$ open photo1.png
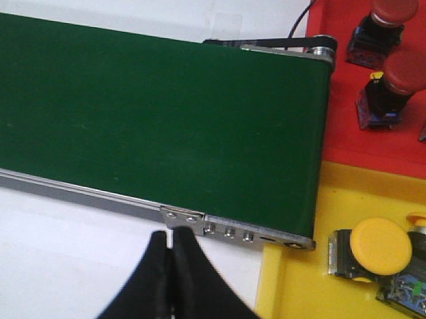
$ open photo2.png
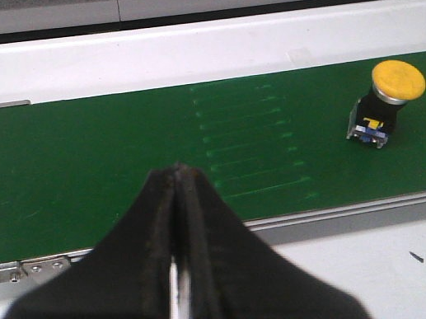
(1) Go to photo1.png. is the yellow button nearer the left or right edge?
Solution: right
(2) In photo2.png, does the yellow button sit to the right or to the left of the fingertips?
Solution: right
